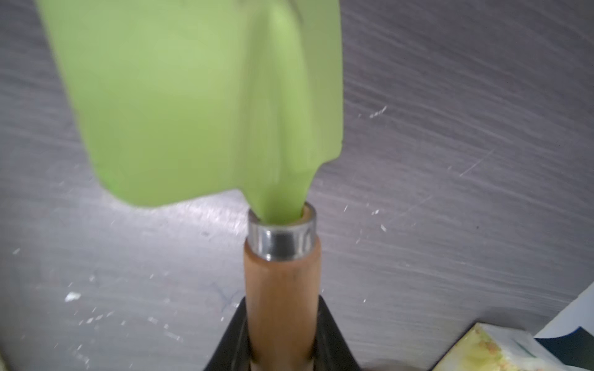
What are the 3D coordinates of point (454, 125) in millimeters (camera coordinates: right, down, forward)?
(115, -39, 145)

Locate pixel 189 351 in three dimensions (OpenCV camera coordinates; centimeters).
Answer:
(-10.1, 15.6, 21.1)

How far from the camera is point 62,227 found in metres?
0.148

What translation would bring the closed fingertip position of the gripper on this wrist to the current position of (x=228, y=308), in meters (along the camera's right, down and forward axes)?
(-0.057, 0.055, 0.097)

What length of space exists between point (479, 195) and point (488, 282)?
0.350 ft

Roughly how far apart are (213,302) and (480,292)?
10.67 inches

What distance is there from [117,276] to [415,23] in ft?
0.876

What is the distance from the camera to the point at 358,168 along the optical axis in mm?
150

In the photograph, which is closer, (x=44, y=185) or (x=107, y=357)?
(x=44, y=185)

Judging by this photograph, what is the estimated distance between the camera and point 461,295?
216 mm

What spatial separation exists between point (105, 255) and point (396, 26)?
24.7cm

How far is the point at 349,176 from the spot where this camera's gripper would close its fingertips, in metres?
0.092

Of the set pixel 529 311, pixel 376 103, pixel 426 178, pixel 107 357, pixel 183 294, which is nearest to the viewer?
pixel 376 103

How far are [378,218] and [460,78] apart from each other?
0.338ft

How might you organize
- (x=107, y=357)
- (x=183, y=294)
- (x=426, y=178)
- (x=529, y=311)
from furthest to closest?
(x=529, y=311), (x=107, y=357), (x=183, y=294), (x=426, y=178)

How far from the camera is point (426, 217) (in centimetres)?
17.3

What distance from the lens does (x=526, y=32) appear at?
0.415ft

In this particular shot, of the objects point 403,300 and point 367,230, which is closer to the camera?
point 367,230

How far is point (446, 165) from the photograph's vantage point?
0.156 metres

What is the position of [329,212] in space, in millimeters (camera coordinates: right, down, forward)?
(32, 19, 163)

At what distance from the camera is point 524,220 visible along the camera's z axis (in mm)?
184

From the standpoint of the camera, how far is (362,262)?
18.6 centimetres

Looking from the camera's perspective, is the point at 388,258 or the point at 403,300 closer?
the point at 388,258

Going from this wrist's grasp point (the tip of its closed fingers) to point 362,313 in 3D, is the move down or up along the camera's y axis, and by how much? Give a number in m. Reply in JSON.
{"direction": "down", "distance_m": 0.070}

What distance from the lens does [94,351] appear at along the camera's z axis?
19.9 centimetres

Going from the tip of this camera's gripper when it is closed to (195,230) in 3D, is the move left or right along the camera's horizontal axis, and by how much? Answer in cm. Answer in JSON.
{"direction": "left", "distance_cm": 7.1}

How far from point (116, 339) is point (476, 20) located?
1.183ft
